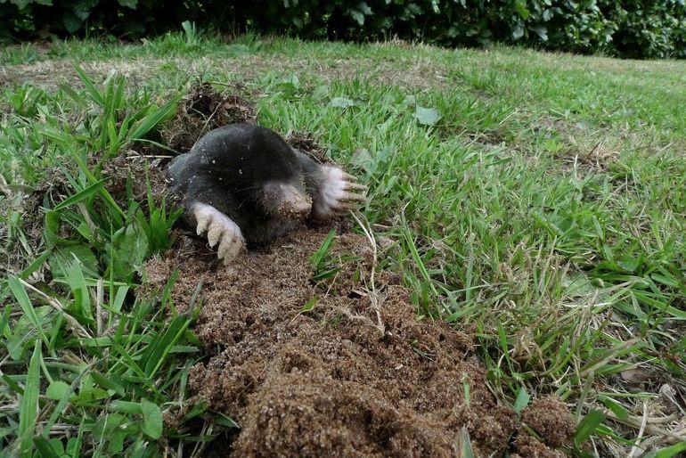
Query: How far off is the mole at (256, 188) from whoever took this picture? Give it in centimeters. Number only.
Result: 36
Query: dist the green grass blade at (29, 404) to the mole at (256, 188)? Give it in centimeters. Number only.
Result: 17
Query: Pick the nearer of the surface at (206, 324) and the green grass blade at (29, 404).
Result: green grass blade at (29, 404)
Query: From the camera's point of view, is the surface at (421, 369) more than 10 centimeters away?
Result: yes
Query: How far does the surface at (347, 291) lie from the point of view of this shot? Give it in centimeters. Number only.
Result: 32
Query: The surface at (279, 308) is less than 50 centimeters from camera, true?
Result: yes
